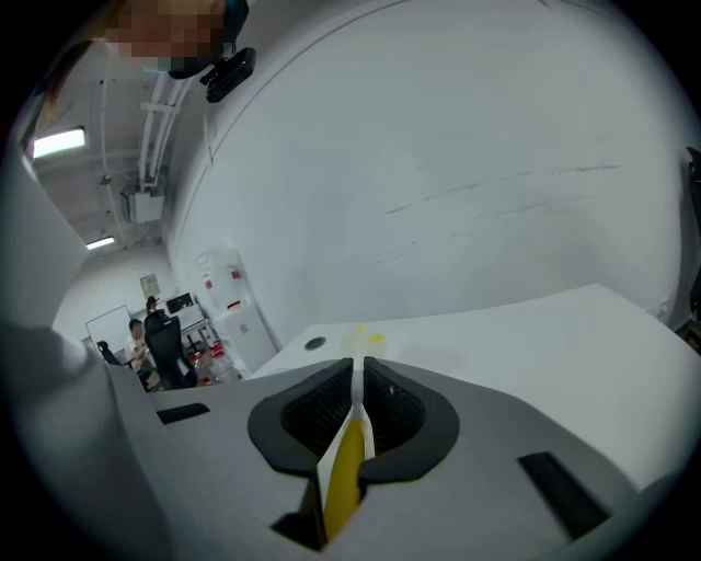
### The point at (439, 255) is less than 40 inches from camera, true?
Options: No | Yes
Yes

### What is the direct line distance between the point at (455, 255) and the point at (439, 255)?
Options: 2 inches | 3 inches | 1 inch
2 inches

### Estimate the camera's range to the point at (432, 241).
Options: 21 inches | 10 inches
21 inches

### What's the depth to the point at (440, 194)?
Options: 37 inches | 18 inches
18 inches

